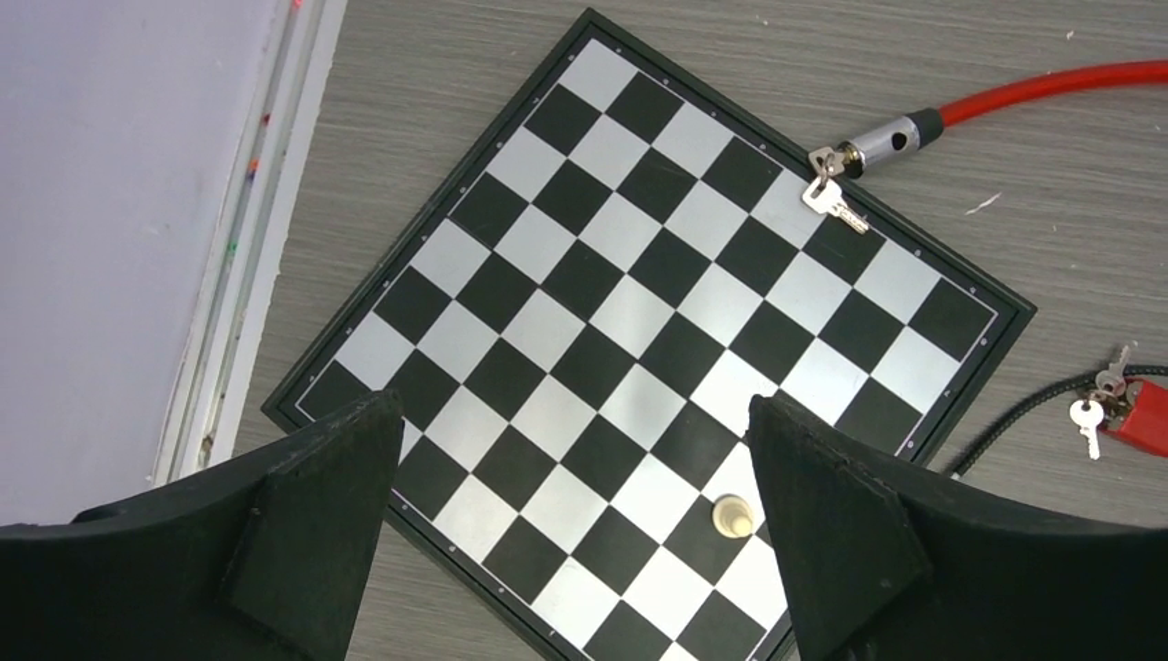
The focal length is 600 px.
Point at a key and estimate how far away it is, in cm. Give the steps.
Location: (825, 193)
Edge pixels: (810, 185), (867, 228)
Size in the image = √((867 - 810)² + (228 - 185)²) = 71 px
Actual size ≈ 4.0 cm
Depth = focal length × actual size / size in the image = 600 × 4.0 / 71 = 33.8 cm
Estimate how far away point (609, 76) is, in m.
0.361
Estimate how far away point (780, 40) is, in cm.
37.8
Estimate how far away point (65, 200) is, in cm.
32.0
